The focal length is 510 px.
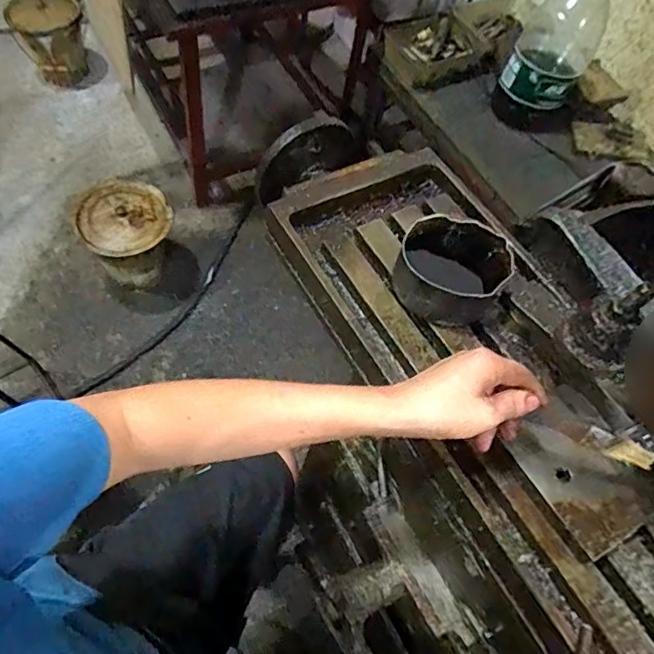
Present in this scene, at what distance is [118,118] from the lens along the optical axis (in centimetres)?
187.0

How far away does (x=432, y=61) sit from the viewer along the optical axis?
147.5cm

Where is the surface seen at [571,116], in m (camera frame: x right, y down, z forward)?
(0.635, -0.553, 1.448)

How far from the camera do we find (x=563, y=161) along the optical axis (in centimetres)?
147.3

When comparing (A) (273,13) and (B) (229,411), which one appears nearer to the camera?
(B) (229,411)

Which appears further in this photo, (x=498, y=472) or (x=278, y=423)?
(x=498, y=472)

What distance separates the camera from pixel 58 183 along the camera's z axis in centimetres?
171.7

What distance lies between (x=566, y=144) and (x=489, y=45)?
395 mm

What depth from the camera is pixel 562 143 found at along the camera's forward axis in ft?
4.76

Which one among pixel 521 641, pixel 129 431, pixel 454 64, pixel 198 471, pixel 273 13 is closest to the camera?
pixel 129 431

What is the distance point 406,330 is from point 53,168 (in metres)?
1.69

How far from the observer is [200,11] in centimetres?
119.5

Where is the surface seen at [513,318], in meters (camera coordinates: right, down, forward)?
(0.189, -0.007, 0.553)

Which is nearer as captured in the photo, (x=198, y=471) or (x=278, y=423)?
(x=278, y=423)

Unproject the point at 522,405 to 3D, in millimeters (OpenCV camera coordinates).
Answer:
(147, 61, 408)

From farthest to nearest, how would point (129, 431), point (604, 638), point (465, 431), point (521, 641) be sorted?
point (521, 641) → point (604, 638) → point (465, 431) → point (129, 431)

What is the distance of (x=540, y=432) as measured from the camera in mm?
488

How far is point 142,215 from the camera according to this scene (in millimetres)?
1353

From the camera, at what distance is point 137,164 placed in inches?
73.05

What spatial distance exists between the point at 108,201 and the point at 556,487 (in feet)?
4.25

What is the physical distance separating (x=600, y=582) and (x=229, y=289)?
1280 mm

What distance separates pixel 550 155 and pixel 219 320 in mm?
1030

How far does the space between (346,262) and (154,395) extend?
0.966ft
